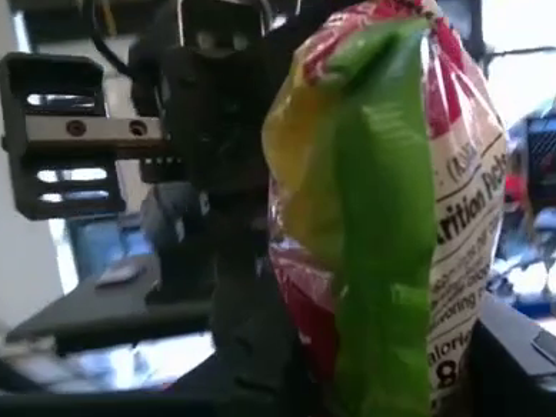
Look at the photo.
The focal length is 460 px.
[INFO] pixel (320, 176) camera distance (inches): 2.7
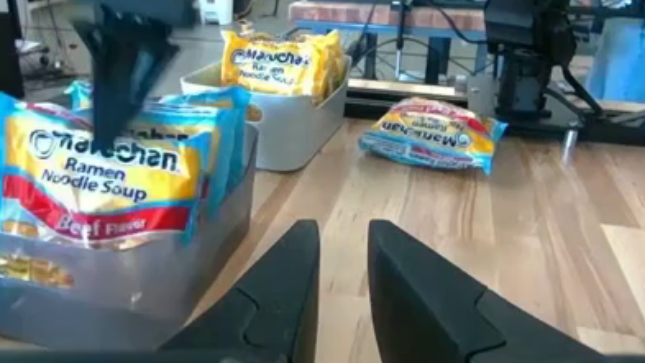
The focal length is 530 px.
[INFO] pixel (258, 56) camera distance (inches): 22.6
